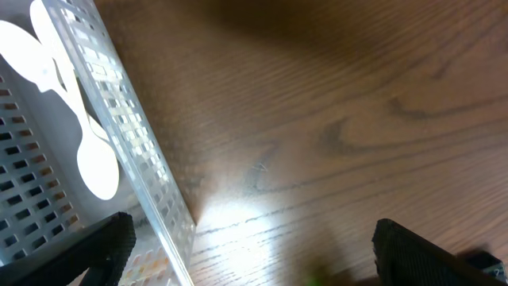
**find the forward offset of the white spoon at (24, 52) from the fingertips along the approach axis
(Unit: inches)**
About 6.7 in

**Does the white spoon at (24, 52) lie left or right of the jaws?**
Left

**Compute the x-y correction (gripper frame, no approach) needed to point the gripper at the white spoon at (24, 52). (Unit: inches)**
Left 8.1 in, then up 1.9 in

